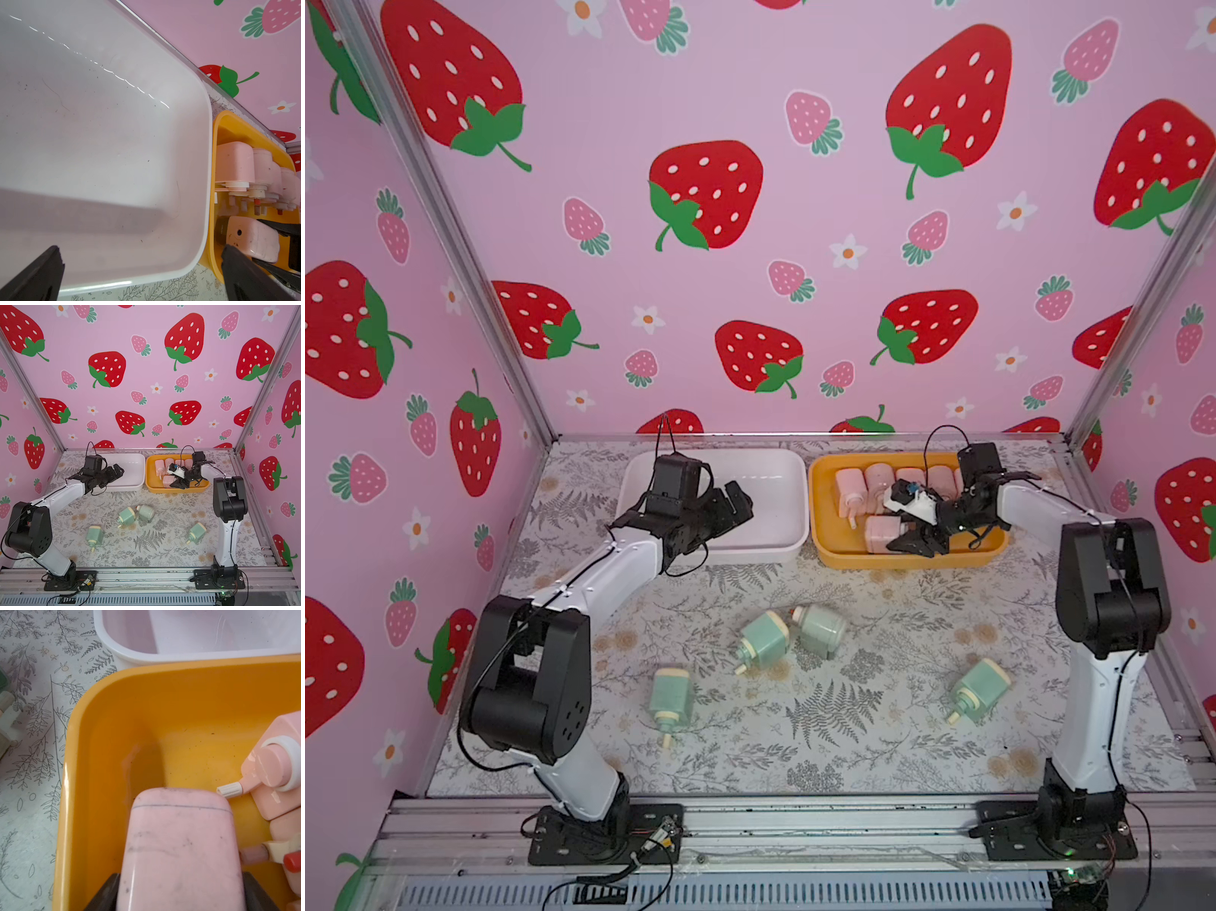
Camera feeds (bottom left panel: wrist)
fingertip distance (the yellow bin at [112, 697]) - 4.9in
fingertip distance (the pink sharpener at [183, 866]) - 0.7in
